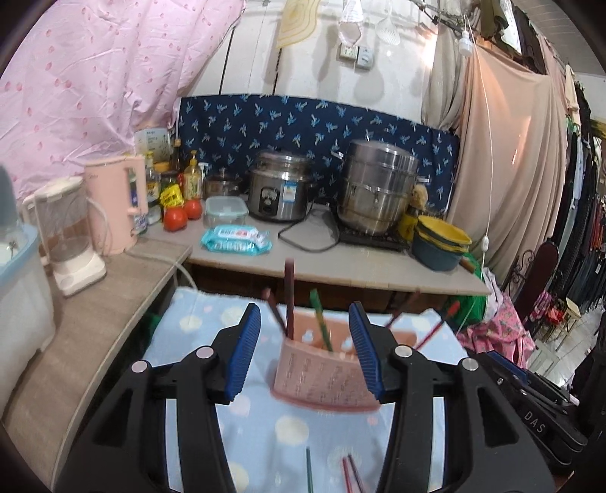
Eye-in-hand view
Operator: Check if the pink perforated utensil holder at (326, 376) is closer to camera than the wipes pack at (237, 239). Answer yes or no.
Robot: yes
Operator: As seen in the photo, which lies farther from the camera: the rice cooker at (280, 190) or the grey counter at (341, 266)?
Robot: Checking the rice cooker at (280, 190) against the grey counter at (341, 266), the farther from the camera turns out to be the rice cooker.
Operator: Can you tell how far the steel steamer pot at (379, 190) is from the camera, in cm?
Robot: Along the camera's viewing axis, the steel steamer pot at (379, 190) is 73.3 cm out.
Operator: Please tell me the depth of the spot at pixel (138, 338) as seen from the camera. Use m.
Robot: The spot at pixel (138, 338) is at a depth of 0.347 m.
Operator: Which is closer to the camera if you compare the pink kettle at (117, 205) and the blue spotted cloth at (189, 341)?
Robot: Depth-wise, of the pink kettle at (117, 205) and the blue spotted cloth at (189, 341), the nearer is the blue spotted cloth.
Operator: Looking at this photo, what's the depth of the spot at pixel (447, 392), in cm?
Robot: The spot at pixel (447, 392) has a depth from the camera of 6.1 cm.
